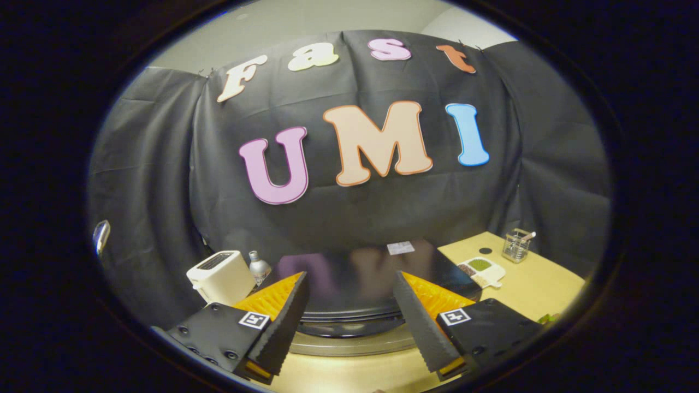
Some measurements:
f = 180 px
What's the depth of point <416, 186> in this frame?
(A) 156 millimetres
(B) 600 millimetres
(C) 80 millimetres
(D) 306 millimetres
B
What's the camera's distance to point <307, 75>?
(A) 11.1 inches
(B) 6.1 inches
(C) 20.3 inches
C
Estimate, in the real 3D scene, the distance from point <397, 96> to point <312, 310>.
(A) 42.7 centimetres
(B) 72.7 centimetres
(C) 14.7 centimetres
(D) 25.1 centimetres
B
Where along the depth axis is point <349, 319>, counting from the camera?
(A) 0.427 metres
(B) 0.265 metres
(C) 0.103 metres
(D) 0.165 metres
D
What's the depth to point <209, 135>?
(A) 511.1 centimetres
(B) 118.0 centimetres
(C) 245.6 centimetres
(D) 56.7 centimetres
D
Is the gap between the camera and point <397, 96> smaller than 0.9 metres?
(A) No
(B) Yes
B
